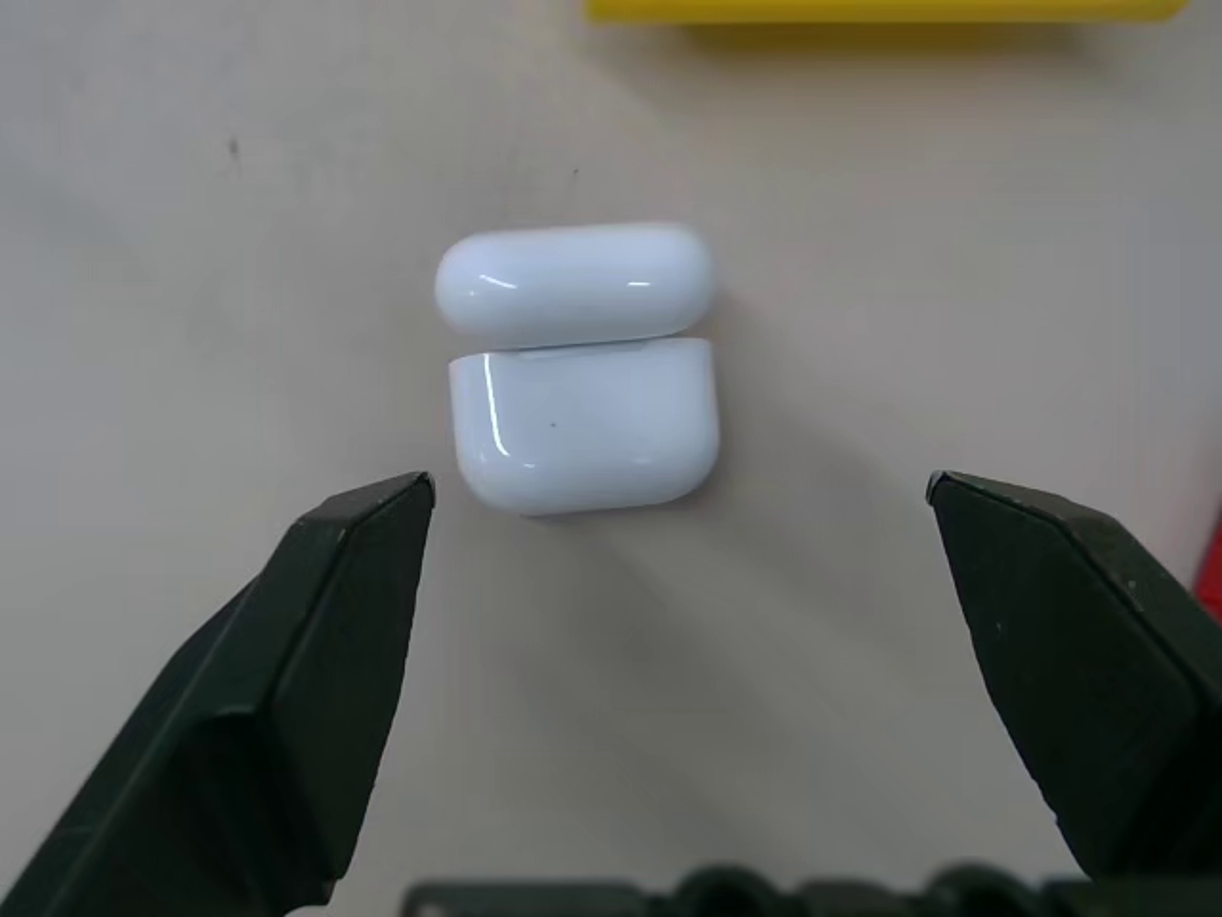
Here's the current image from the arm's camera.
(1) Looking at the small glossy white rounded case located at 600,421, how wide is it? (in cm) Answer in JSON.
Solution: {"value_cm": 4.5}
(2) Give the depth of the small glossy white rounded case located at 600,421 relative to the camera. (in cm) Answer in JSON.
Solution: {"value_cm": 12.7}
